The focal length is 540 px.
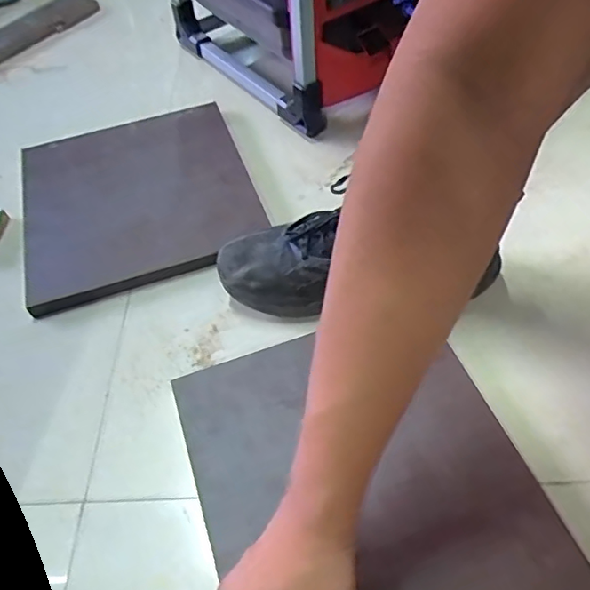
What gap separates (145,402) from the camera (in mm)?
523

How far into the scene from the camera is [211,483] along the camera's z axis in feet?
1.49

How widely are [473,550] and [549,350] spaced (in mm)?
216

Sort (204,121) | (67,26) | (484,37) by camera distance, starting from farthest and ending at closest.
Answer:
(67,26), (204,121), (484,37)

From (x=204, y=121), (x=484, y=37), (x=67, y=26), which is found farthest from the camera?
(x=67, y=26)

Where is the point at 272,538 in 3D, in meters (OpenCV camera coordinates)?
(-0.014, 0.150, 0.334)

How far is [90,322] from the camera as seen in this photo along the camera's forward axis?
0.58m

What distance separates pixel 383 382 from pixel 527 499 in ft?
0.72

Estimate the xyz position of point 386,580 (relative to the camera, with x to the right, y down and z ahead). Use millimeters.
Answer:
(67, 209, 396)

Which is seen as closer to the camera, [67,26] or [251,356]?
[251,356]

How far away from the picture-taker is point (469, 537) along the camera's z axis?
41.4 centimetres

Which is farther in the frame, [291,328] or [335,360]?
[291,328]

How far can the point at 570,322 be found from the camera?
0.55m

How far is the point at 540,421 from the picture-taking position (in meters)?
0.48

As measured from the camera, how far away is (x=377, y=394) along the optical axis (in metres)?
0.30

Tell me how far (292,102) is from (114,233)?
302 mm

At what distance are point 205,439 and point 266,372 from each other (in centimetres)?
8.2

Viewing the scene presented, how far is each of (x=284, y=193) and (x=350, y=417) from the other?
43.2 cm

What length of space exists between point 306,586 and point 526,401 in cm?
28.2

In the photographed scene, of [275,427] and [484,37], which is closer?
[484,37]

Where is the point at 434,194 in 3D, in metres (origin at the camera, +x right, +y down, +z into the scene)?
(0.066, -0.048, 0.256)

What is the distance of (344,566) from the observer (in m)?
0.33

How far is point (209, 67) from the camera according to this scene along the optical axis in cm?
88.1
